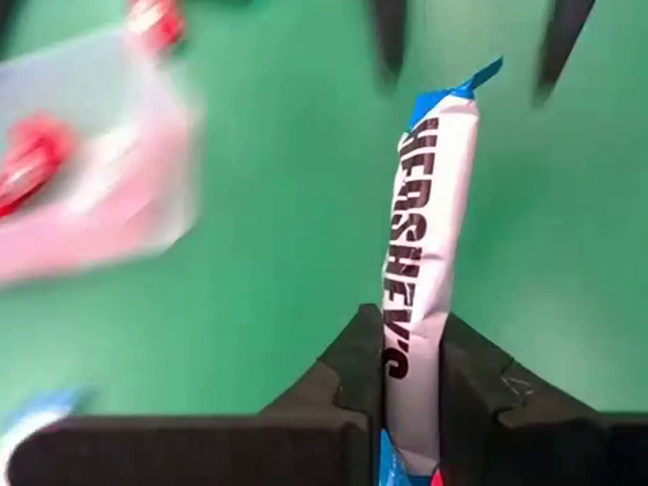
Input: Tell me the distance between the camera and the blue-and-white candy bar located at [429, 203]. [mm]
Output: 86 mm
Input: Check whether the point at [267, 88] lies at a greater depth than the point at [419, 215]. True or false?
Output: true
Input: Please compare the point at [185, 289] and the point at [489, 254] and say which is nearer to the camera.
Output: the point at [489, 254]
Input: As seen in the photo, which lies farther from the camera: the point at [643, 142] or the point at [176, 319]?
Output: the point at [176, 319]
Input: Distance, the blue-and-white candy bar located at [429, 203] to the point at [185, 289]? [mm]
Output: 195 mm
Input: I want to know how far the point at [267, 88] is from the point at [159, 77]. [mm]
Output: 69 mm
